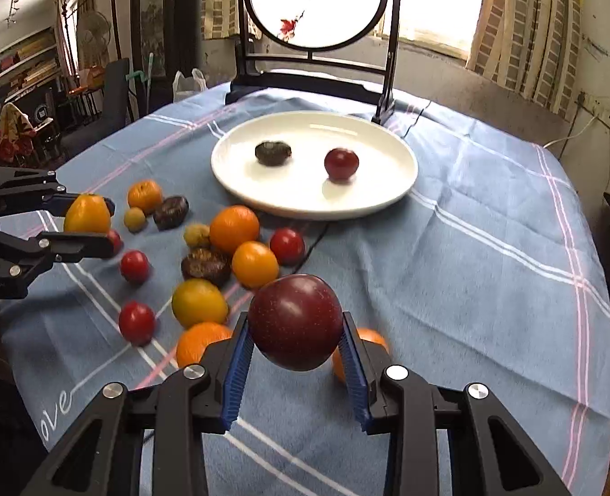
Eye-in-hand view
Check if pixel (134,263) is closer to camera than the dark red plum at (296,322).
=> No
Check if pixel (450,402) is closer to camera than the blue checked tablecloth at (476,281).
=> Yes
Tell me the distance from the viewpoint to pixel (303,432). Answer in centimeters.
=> 14.5 cm
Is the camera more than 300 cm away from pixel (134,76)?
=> No
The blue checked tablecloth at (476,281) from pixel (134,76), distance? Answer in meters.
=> 2.054 m
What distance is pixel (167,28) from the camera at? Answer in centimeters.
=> 107.5 cm
